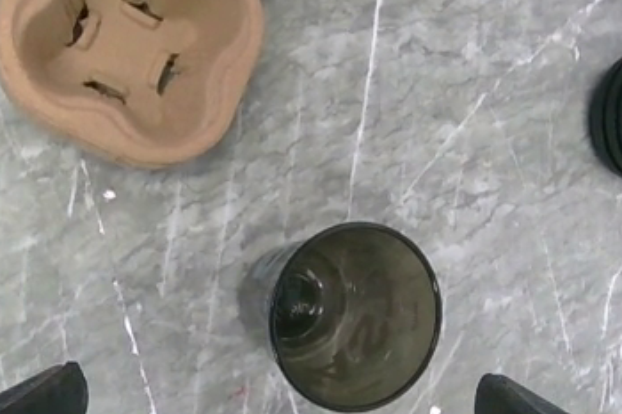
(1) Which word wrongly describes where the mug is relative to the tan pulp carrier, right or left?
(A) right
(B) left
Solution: B
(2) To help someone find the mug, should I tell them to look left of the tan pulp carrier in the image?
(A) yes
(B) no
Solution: B
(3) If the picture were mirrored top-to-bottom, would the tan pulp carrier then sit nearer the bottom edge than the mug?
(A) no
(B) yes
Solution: B
